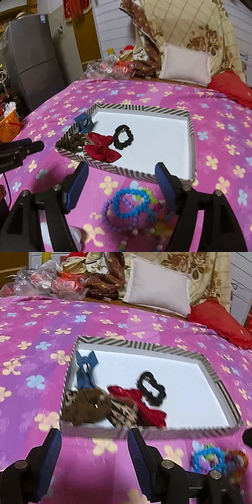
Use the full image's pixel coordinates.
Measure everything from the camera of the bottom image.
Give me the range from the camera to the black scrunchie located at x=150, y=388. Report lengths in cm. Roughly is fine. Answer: Somewhere near 33 cm.
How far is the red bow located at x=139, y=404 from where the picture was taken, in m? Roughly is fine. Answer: It's about 0.24 m away.
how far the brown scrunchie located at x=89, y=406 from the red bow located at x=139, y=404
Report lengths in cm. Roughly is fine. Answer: Straight line: 7 cm.
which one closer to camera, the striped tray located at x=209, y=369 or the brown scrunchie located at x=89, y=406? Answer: Going with the brown scrunchie.
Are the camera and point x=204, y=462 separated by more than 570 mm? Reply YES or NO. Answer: NO
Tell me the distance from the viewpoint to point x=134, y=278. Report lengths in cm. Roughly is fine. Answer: I'd say 88 cm.
